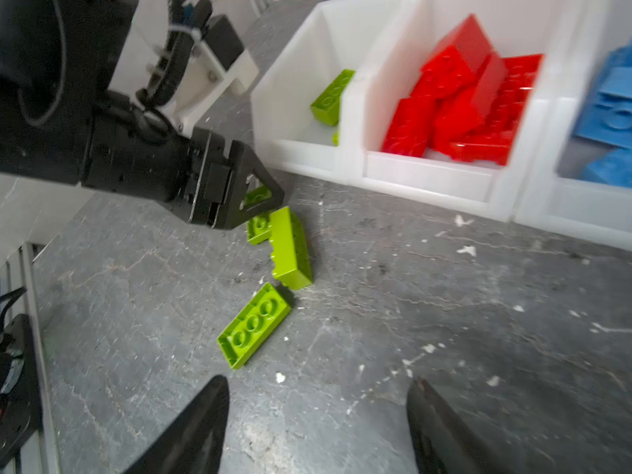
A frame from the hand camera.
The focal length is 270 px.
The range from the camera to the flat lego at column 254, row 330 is 222 millimeters.
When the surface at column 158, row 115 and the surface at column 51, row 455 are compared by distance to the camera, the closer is the surface at column 158, row 115.
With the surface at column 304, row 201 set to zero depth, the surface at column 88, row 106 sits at -144 millimeters.
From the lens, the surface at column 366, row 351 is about 192 millimeters away.
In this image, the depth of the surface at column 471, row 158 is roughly 215 millimeters.
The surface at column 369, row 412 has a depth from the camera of 174 millimeters.
